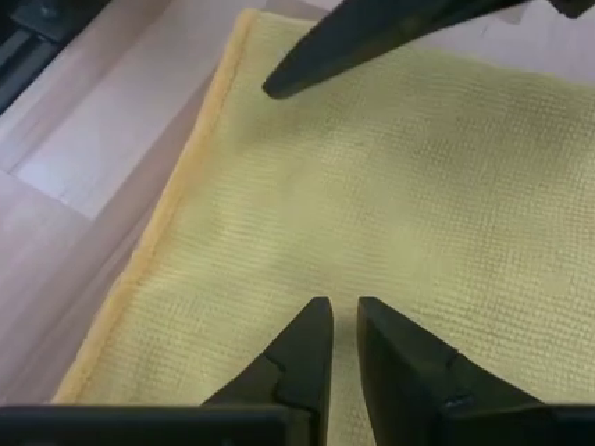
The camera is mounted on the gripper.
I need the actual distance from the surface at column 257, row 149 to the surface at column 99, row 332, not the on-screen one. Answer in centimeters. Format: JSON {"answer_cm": 7.1}
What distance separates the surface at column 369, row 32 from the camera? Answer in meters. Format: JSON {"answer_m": 0.094}
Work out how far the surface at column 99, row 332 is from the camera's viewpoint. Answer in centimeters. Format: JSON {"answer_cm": 12.0}
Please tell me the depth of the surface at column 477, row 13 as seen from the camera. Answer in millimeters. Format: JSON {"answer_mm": 102}
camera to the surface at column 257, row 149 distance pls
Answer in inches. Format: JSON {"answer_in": 5.7}
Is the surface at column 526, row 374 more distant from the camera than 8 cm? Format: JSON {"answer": true}
